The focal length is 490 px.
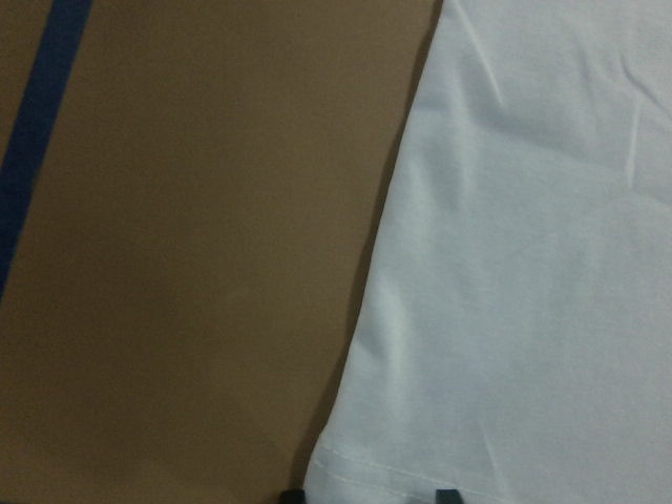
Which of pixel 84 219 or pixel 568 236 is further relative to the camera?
pixel 568 236

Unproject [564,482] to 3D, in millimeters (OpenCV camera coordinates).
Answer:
(79, 79, 169)

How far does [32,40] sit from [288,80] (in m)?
0.073

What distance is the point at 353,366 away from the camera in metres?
0.155

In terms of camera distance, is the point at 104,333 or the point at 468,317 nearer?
the point at 104,333

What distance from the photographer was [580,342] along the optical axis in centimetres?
17.1

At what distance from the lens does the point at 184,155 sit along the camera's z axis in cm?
14.5

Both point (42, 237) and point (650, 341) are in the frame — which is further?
point (650, 341)

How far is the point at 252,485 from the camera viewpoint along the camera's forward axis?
0.149m

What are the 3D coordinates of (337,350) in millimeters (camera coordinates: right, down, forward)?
(0, 30, 154)

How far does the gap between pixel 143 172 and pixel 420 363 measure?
10.4cm

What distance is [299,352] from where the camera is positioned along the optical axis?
15.2 centimetres

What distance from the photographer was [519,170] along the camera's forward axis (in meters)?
0.166

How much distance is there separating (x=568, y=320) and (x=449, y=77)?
0.093 meters

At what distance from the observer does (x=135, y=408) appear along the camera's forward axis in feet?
0.468

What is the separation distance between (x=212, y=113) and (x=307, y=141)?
0.029 m

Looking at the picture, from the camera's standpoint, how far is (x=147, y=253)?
0.143 m

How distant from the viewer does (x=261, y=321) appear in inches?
5.90

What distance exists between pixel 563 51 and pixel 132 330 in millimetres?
169

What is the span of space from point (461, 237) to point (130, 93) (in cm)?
11.1

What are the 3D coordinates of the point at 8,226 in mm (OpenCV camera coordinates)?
(-92, -8, 136)
